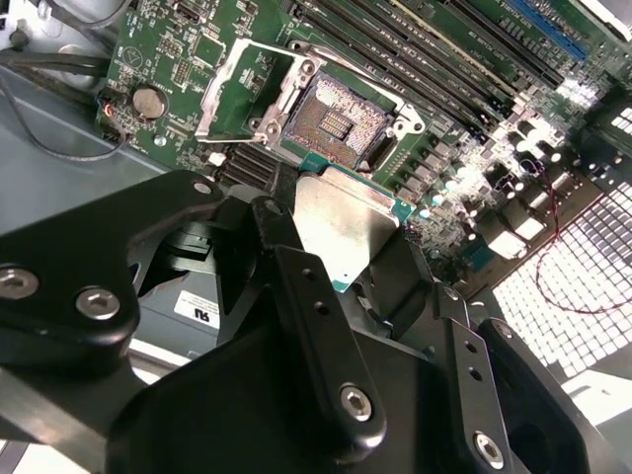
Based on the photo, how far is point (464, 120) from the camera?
256 millimetres

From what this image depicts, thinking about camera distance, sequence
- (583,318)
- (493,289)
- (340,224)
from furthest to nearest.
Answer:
1. (493,289)
2. (583,318)
3. (340,224)

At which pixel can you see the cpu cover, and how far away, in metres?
[238, 83], 0.249 metres

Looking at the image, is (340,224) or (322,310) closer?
(322,310)

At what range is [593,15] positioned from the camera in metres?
0.162

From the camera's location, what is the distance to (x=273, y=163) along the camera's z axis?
0.918 feet

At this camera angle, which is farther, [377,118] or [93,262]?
[377,118]

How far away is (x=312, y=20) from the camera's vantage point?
22.4 centimetres

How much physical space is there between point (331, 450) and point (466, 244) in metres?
0.286

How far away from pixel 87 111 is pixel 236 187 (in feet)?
0.717

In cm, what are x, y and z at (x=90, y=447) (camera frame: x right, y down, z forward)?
(-3.2, 3.1, 5.6)

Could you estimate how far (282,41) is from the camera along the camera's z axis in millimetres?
235

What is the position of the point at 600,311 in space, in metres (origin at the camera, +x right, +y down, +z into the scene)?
(0.161, 0.043, 0.218)

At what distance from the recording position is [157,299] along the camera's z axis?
20.4 cm

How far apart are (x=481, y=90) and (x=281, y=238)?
0.204 metres

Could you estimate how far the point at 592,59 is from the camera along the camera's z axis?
220 millimetres

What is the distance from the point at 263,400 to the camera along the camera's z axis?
6.6 cm
